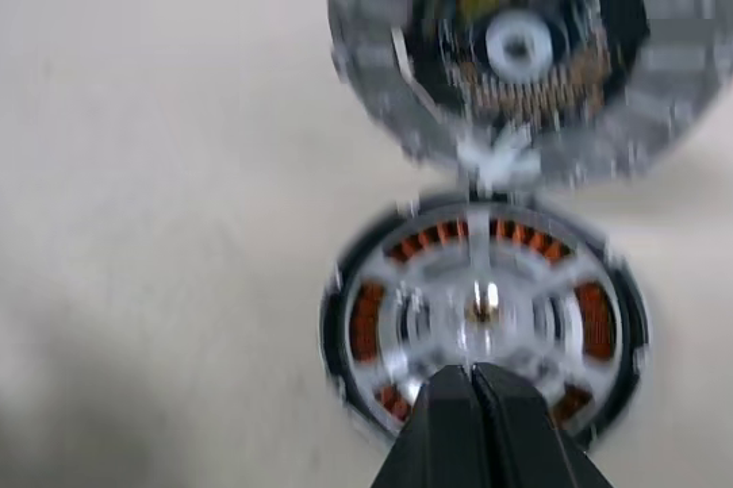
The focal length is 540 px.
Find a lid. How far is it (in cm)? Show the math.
Position in the image: (525, 92)
Endpoints: (357, 94), (714, 94)
Apparent size = 714 - 357 = 357 px
True size: about 8.9 cm
Depth = focal length * true size / apparent size = 540 * 8.9 / 357 = 13.5 cm
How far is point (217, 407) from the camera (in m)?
0.175
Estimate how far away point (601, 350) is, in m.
0.153
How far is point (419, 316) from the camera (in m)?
0.160
